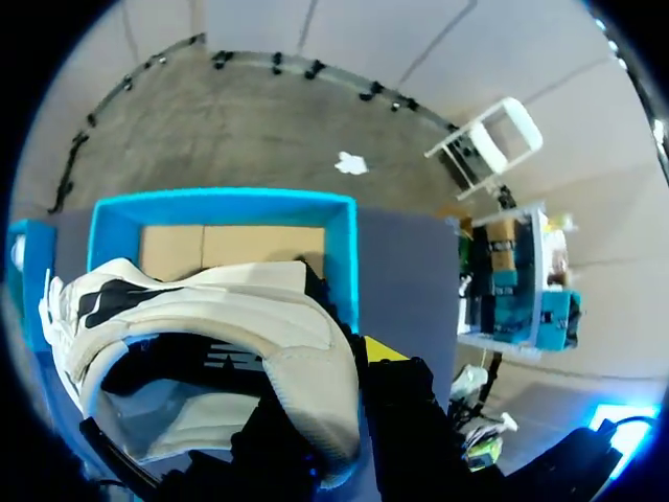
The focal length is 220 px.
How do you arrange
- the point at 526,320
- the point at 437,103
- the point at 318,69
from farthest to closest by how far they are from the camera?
1. the point at 437,103
2. the point at 318,69
3. the point at 526,320

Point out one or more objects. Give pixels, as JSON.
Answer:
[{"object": "white shoe", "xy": [198, 314]}]

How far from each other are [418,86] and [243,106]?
129.8cm

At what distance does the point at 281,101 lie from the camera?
3.872ft

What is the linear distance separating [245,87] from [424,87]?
1.347m

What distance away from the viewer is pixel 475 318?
4.052ft

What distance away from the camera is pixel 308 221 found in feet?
1.083

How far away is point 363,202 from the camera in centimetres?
128.6

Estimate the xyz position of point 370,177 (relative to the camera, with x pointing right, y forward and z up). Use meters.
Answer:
(0.131, 1.323, 0.505)

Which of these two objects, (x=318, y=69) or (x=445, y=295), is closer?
(x=445, y=295)

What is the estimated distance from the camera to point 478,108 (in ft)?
4.108

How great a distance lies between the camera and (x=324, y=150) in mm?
1243

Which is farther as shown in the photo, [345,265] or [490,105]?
[490,105]

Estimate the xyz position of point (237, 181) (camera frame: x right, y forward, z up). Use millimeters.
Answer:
(-622, 1061, 421)

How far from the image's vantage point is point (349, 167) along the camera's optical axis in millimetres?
1282

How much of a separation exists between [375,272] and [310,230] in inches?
5.56

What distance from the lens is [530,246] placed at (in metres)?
0.925

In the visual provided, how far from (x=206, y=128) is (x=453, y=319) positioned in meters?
1.603
